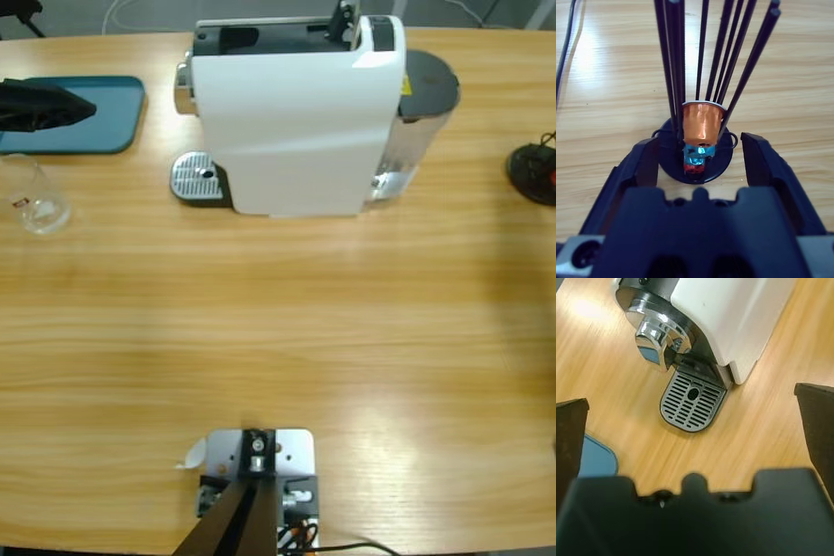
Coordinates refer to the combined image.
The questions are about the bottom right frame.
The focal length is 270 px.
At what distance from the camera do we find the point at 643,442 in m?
0.407

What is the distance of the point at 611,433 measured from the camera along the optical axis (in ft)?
1.393

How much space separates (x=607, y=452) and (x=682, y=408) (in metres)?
0.143

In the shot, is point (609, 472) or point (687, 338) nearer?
point (687, 338)

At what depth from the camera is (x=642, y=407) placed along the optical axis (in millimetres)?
421

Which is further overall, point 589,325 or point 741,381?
point 589,325

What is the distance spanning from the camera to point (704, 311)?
20.5cm

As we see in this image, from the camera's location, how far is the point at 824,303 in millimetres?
383

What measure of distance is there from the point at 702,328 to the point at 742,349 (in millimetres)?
103

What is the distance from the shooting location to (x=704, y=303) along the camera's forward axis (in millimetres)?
203

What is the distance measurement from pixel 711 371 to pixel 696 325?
101 mm

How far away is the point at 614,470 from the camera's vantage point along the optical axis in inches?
15.95

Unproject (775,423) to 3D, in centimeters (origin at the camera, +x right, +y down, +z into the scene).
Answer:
(10.9, 0.9, 36.3)

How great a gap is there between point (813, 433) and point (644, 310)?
0.162 meters

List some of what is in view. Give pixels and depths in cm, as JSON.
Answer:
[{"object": "chrome spout", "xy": [661, 336], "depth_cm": 22.3}]

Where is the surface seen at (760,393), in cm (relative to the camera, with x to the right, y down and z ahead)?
(9.2, -3.4, 37.9)

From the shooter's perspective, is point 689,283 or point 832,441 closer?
point 832,441

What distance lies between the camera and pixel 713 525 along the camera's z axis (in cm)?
4.8
